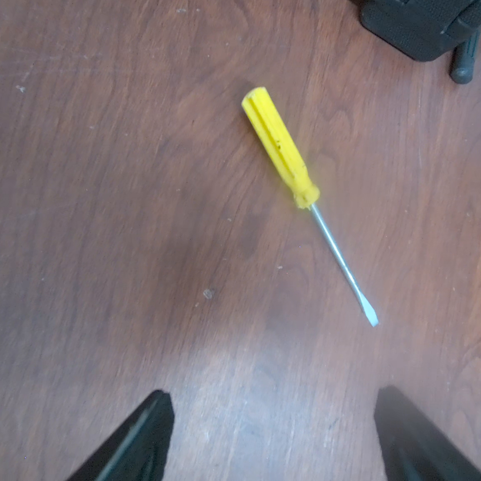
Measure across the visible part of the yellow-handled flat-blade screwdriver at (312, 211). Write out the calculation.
Actual span: about 16.3 cm
Endpoints: (250, 91), (373, 326)
Span in pixels = sqrt((373 - 250)^2 + (326 - 91)^2) = 265 px
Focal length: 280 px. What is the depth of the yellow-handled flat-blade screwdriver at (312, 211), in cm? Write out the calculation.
Depth = focal length * actual span / span in pixels = 280 * 16.3 / 265 = 17.2 cm
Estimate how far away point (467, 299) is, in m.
0.230
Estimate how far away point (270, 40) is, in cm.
18.0
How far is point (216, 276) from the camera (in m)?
0.162
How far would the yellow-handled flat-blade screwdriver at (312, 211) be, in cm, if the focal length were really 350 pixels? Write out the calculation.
Depth = focal length * actual span / span in pixels = 350 * 16.3 / 265 = 21.5 cm
